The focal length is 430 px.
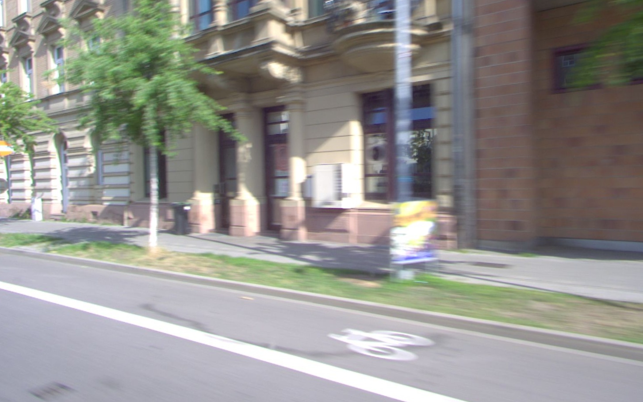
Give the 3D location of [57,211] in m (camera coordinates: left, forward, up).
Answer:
(11.79, 19.87, -0.42)

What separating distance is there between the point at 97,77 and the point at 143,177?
28.6ft

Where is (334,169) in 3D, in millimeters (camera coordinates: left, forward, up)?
(-303, 10276, 717)

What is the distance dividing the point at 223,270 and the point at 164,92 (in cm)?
366

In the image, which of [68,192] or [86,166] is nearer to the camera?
[86,166]

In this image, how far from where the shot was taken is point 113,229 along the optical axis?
588 inches

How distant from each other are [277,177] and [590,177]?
7.67 meters

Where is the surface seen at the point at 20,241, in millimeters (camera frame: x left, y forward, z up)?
(8538, 12680, -1104)

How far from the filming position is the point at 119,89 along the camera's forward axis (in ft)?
28.8

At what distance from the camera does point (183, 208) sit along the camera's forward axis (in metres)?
13.0

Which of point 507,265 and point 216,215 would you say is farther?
point 216,215

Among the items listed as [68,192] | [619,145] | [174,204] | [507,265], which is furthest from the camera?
[68,192]

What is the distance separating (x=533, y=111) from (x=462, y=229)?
2665 mm

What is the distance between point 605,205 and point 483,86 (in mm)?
3290

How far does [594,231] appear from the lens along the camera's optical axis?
851 centimetres

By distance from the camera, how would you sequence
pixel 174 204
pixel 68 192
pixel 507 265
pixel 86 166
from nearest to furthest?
pixel 507 265, pixel 174 204, pixel 86 166, pixel 68 192

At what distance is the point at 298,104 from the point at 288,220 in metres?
2.87

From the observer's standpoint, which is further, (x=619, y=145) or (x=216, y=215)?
(x=216, y=215)

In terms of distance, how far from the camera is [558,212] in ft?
29.1

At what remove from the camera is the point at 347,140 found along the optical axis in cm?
1033

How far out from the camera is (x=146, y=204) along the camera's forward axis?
50.7ft

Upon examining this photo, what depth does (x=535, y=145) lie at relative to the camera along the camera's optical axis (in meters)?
8.86

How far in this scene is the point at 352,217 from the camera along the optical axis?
33.8 feet
